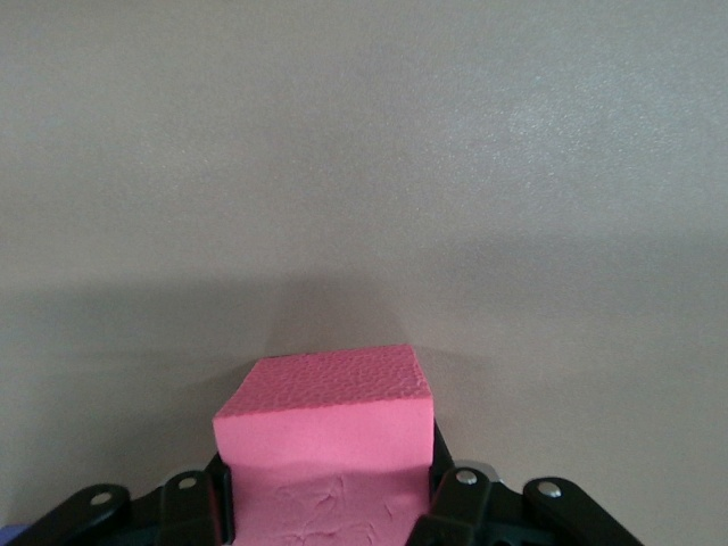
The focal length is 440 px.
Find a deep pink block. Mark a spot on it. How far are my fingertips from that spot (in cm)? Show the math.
Where the fingertips would meet: pixel (337, 435), depth ≈ 16.4 cm
Deep pink block: pixel (324, 432), depth ≈ 11.7 cm
Ahead = object depth − fingertip depth = 11.7 − 16.4 = -4.7 cm
Right of the fingertips ≈ 0.0 cm
Down from the fingertips ≈ -1.7 cm
Distance = √(ahead² + right² + down²) = √((-4.7)² + 0.0² + (-1.7)²) = 5.0 cm
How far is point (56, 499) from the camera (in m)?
0.187
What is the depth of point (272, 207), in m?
0.166
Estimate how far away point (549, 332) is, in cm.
17.3
